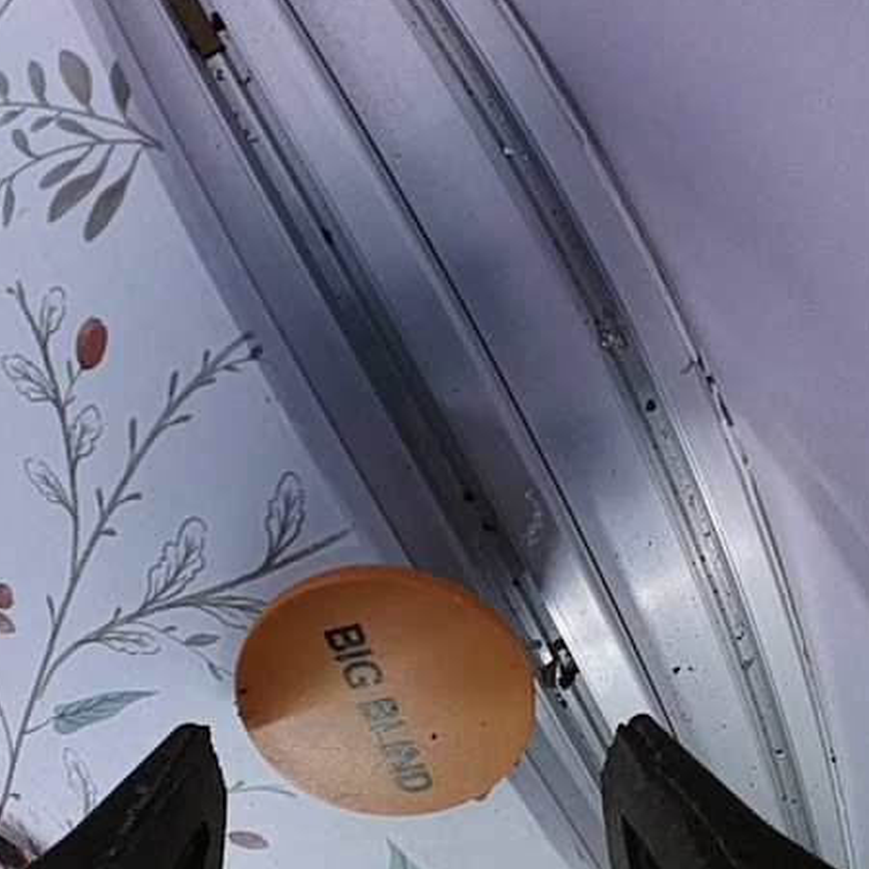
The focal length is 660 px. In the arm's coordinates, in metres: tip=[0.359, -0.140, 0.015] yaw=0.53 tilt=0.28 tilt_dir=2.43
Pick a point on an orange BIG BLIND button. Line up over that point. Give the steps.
Orange BIG BLIND button: pixel (383, 682)
Where the gripper would land: (413, 756)
Offset right in the picture ~ -0.004 m
Offset up in the picture ~ 0.014 m
Picture right, in the arm's axes = (cos(yaw), sin(yaw)) = (cos(0.53), sin(0.53)) = (0.863, 0.506)
Picture up, in the arm's axes = (-sin(yaw), cos(yaw)) = (-0.506, 0.863)
Move = offset right * picture right + offset up * picture up = -0.004 * (0.863, 0.506) + 0.014 * (-0.506, 0.863) = (-0.011, 0.010) m
Target = tip + move = (0.359, -0.140) + (-0.011, 0.010) = (0.348, -0.130) m
Distance to move = sqrt((-0.011)**2 + 0.010**2) = 0.015 m
Lined up already (within 0.02 m)? 0.015 < 0.02, so yes
